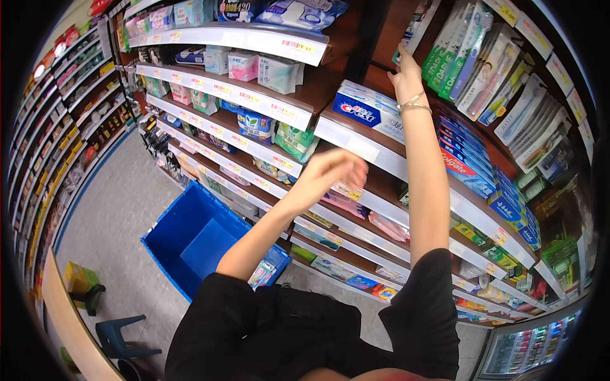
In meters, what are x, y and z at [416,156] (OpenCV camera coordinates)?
(0.171, -0.049, 0.270)

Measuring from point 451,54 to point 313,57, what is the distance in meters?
0.242

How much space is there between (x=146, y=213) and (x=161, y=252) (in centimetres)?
96.0

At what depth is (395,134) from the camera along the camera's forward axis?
1.206 ft

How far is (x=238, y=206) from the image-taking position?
104.7cm

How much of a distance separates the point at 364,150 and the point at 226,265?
350 millimetres

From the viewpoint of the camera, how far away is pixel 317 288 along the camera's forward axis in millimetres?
1313

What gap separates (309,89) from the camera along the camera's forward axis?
43.8 cm

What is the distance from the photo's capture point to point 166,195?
1469 millimetres

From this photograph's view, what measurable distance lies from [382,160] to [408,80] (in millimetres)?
166

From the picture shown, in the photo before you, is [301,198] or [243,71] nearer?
[301,198]

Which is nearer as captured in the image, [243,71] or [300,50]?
[300,50]

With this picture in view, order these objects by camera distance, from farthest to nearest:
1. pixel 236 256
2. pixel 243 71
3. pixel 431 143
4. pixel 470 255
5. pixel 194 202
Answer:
pixel 194 202, pixel 470 255, pixel 243 71, pixel 236 256, pixel 431 143

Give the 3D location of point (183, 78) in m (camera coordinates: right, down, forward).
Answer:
(-0.373, -0.331, 0.435)

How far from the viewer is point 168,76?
0.449 meters

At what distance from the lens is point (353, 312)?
1.656 ft

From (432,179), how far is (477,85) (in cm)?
22.6

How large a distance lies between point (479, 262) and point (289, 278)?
122.0 cm

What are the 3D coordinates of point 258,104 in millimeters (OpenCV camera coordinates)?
(-110, -189, 406)

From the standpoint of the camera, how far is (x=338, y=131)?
37.1 cm

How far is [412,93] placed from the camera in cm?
25.9

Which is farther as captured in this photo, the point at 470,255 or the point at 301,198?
the point at 470,255

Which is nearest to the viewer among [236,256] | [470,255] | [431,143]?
[431,143]
